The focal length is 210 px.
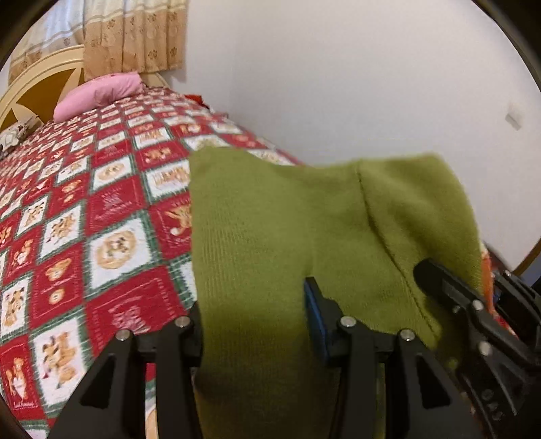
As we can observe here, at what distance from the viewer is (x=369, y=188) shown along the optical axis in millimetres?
132

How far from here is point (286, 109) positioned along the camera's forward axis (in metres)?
1.288

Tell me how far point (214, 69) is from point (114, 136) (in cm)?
155.2

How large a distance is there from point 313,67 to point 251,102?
2.347 ft

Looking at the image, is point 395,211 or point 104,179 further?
point 104,179

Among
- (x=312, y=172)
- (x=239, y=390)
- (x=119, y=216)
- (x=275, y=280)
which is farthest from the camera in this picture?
(x=119, y=216)

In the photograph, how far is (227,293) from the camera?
0.292 ft

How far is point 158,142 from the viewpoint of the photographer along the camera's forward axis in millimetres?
362

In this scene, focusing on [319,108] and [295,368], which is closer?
[295,368]

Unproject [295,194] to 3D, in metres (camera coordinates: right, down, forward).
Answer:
(0.022, -0.026, 0.142)

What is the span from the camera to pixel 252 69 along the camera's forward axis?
4.256ft

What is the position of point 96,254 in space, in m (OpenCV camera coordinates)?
(-0.188, 0.026, 0.175)

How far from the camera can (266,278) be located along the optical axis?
0.098 meters

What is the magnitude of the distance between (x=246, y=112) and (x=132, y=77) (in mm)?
1075

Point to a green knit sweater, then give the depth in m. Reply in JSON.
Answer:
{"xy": [271, 220], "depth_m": 0.121}

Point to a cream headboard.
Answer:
[37, 88]

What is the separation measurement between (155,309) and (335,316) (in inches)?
5.61

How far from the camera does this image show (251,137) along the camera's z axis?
19.31 inches

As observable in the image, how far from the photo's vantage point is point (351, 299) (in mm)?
103
